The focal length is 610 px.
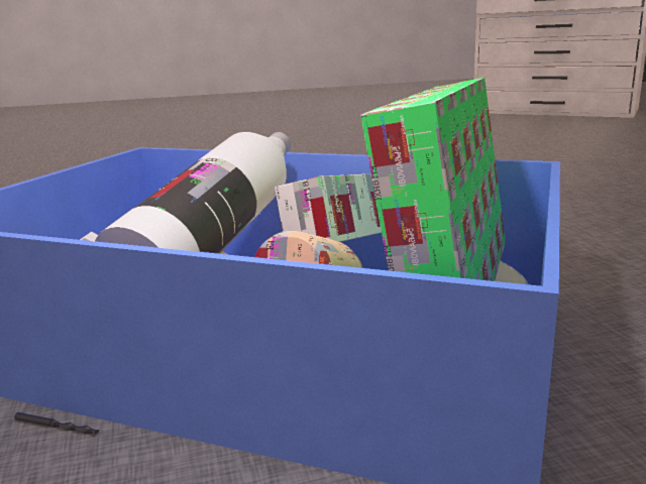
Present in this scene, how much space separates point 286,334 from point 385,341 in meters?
0.076

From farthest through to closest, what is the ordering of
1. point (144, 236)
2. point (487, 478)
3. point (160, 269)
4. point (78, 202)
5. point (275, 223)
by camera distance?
1. point (275, 223)
2. point (78, 202)
3. point (144, 236)
4. point (160, 269)
5. point (487, 478)

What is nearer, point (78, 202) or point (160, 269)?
point (160, 269)

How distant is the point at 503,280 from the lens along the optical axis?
71.2 centimetres

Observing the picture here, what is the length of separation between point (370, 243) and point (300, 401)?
0.395m

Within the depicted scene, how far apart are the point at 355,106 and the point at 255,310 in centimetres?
243.7

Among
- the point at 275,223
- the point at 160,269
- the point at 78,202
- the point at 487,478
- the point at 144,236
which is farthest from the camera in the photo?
the point at 275,223

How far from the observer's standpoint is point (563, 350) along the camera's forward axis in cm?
63.8

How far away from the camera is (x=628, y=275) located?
0.819 meters

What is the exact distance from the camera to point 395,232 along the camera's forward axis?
0.447 metres

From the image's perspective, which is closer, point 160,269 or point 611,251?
point 160,269

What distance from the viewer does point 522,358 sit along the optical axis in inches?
15.37

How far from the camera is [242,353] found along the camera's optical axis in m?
0.469

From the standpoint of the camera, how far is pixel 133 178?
0.904 metres

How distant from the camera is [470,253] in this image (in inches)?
19.10

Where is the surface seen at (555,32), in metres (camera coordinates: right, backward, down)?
(0.838, -2.184, -0.755)

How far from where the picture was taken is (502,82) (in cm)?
232.5

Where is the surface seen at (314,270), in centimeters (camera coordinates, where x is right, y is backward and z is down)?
(-0.6, -42.3, 2.0)

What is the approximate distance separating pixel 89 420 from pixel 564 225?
812 millimetres

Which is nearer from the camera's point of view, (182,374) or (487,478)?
(487,478)

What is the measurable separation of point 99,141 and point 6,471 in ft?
5.742

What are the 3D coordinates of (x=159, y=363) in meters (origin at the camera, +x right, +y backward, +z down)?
(-0.135, -0.503, 0.101)
